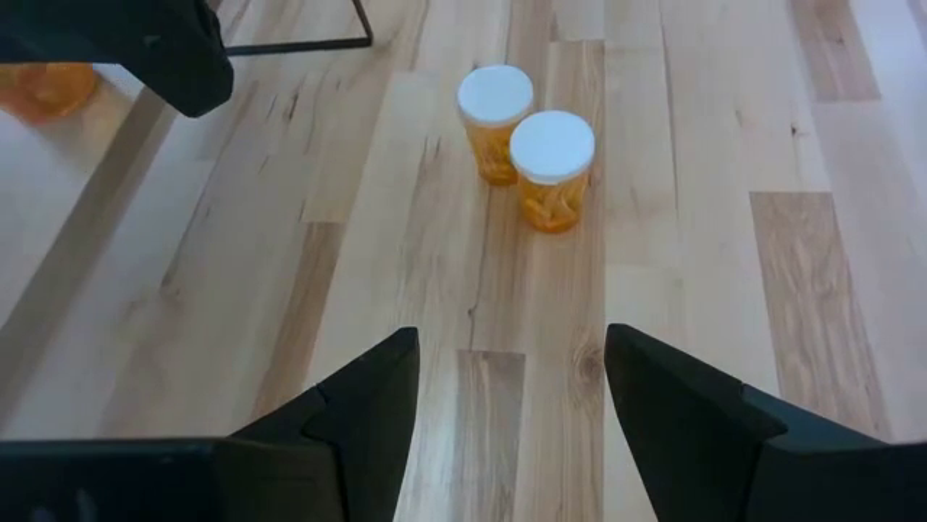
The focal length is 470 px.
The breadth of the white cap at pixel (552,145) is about 4 cm.
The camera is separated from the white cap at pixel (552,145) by 25 cm.
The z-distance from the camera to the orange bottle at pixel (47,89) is 19 cm.
